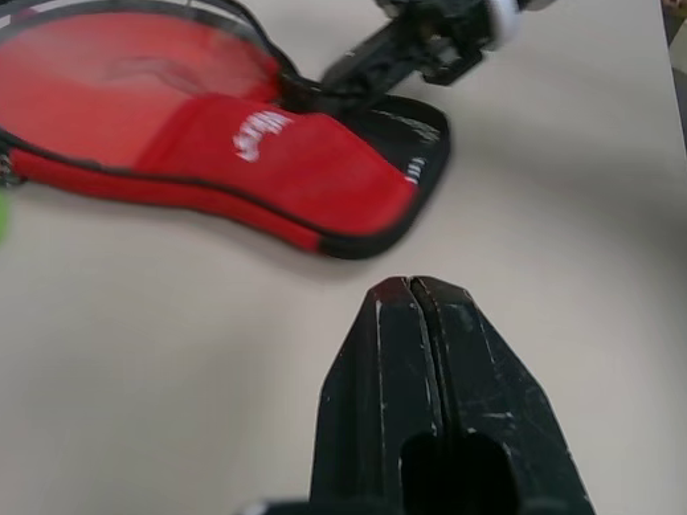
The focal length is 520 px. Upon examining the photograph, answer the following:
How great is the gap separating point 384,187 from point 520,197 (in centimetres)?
8.4

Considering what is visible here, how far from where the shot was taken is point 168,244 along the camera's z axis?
0.759 feet

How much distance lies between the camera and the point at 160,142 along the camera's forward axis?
0.250 meters

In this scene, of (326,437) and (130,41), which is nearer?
(326,437)

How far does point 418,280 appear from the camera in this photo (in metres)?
0.086

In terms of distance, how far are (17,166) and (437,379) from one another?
0.239 metres

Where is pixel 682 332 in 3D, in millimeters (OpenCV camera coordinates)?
(156, 35, 231)

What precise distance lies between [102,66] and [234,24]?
0.084 metres

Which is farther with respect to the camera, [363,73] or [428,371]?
[363,73]

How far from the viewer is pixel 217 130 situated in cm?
25.1

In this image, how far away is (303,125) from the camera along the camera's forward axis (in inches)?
9.99

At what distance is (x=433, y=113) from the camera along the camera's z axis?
0.309 metres

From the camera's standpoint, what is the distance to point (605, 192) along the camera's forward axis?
0.965 feet

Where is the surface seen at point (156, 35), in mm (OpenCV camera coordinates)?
(-107, -128, 301)

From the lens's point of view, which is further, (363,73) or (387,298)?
(363,73)

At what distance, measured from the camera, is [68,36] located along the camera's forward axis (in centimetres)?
28.8

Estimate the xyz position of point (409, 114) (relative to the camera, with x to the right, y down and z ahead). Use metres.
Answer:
(0.039, -0.084, 0.305)

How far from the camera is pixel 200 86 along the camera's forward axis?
28.7cm

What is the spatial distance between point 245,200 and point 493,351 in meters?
0.182

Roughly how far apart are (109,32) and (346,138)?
0.157m

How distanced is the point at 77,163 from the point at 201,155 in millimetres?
54
